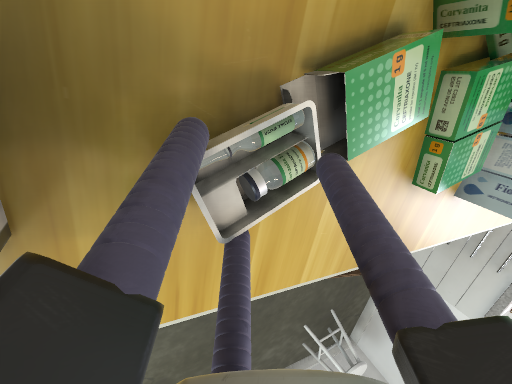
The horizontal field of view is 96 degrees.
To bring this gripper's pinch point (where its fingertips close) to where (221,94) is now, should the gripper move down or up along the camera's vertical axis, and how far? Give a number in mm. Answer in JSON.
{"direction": "up", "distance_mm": 55}

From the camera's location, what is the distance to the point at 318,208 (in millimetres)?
246

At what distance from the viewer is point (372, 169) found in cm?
25.9

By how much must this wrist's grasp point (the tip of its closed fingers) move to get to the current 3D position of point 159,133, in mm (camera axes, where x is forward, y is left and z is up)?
(4, 59, 28)

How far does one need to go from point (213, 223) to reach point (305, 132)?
0.086m

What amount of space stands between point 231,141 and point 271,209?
0.058 metres

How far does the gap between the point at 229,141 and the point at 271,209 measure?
59 millimetres

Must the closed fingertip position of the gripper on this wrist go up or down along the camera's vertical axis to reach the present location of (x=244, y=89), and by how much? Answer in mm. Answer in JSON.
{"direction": "up", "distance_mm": 60}

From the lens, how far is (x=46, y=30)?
0.105 m

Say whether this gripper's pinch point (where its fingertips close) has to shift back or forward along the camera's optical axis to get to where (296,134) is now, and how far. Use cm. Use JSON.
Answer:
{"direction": "forward", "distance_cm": 2.2}

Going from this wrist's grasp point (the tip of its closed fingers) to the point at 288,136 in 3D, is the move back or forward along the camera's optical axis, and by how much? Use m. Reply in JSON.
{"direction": "forward", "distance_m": 0.022}

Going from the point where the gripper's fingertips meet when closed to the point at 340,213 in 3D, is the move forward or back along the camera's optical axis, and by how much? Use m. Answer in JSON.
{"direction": "back", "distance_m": 0.045}

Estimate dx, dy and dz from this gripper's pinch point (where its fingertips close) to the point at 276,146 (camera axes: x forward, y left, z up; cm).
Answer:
(1.6, -1.5, 2.2)

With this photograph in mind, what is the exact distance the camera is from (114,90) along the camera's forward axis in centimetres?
12.5

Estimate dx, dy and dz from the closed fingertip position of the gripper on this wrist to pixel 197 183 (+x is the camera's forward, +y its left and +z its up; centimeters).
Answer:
(0.3, 3.5, -0.3)

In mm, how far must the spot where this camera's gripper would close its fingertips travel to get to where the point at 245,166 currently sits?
11

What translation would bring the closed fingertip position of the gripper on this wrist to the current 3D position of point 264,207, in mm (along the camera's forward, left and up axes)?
(19, -7, -19)

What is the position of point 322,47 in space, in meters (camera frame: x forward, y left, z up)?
(0.168, -0.048, 0.105)

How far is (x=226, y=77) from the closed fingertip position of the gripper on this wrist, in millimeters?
67

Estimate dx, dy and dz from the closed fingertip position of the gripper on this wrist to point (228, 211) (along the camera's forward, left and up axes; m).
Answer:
(0.007, 0.017, -0.021)
